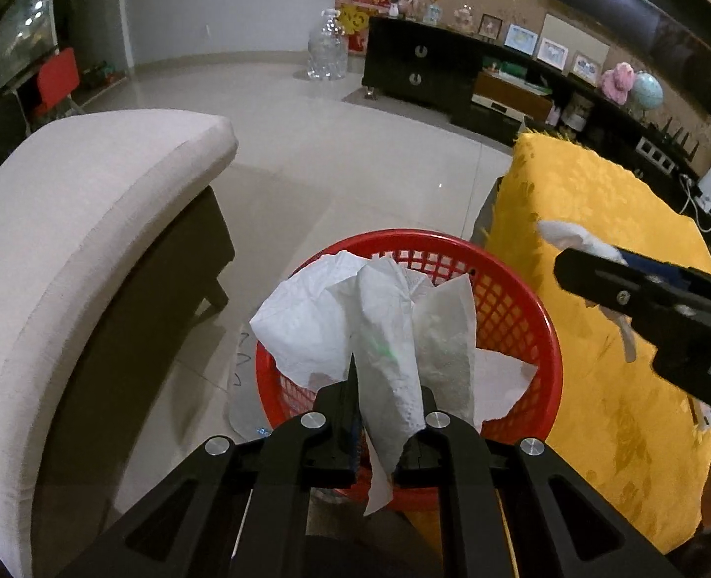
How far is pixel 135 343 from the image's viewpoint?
34.7cm

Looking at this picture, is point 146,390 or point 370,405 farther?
point 146,390

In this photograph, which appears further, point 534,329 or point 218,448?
point 534,329

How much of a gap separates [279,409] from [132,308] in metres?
0.30

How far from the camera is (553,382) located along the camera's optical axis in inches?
6.52

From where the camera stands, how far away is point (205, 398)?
53.9 cm

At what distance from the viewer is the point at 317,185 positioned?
0.89 m

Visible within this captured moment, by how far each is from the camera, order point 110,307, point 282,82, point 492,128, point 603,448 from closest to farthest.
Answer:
point 603,448 < point 110,307 < point 492,128 < point 282,82

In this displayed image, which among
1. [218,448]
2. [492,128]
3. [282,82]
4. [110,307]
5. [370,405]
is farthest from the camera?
[282,82]

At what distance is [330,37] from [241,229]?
1281 mm

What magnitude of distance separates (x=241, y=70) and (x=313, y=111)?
0.94 metres

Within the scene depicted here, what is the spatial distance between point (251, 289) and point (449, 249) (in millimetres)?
537

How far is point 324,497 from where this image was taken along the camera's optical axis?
272 millimetres

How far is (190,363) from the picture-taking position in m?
0.57

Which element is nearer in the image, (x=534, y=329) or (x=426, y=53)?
(x=534, y=329)

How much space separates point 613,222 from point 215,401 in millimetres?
762

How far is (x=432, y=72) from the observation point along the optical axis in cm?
104.3

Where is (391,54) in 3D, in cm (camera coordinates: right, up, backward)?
(14.1, 101.1, -103.1)

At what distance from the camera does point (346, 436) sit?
74 mm

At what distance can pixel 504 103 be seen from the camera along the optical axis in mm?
1051

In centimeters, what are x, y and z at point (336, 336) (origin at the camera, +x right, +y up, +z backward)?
(-0.7, -1.7, -10.7)

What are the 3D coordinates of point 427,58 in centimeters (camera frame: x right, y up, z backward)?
(28.9, 97.1, -99.4)

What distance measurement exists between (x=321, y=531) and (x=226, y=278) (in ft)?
1.89
